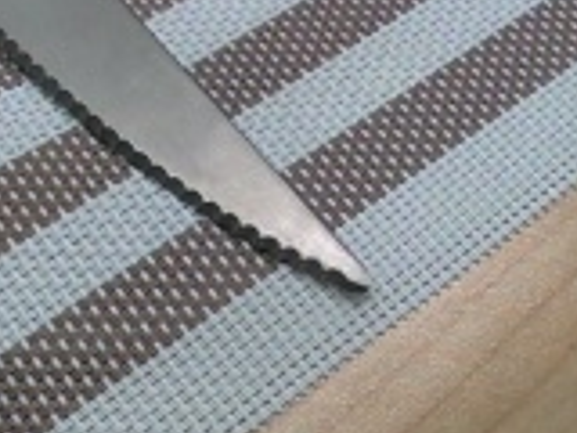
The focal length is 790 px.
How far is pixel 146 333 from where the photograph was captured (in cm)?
9.8

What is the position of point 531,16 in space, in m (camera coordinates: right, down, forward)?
(0.037, -0.031, 0.128)

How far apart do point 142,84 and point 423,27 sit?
0.044 m

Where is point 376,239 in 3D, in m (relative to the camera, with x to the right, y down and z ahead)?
(0.012, 0.003, 0.107)

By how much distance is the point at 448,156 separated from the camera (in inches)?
4.50

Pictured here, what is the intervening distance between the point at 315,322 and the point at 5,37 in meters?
0.063

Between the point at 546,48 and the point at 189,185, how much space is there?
0.059 meters

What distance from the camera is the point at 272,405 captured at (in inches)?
3.73

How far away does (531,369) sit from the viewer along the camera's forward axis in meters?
0.100

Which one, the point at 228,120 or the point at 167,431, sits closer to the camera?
the point at 167,431

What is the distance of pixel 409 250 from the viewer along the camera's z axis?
0.349ft

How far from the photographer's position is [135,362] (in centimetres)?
9.6

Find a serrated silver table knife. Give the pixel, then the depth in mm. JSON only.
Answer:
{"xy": [113, 66], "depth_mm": 117}

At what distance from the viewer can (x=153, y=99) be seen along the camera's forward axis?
11.5 centimetres

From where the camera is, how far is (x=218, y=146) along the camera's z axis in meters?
0.111

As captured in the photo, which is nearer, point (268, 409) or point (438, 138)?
point (268, 409)

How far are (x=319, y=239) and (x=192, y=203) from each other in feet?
0.059

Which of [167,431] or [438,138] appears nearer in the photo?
[167,431]
